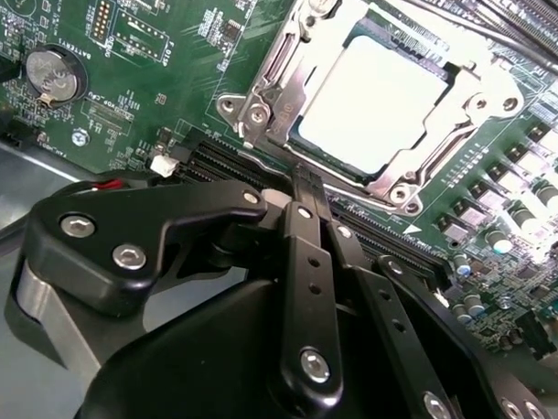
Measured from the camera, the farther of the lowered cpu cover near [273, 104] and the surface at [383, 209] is the surface at [383, 209].
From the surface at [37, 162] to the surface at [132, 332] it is 13.2 centimeters.
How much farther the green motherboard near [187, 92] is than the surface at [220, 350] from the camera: 7.9 centimeters.
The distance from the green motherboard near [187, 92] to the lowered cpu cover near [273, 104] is 3.6 centimeters.
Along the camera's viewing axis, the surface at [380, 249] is 17.8 centimeters out.
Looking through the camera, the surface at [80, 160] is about 16.7 centimeters away.
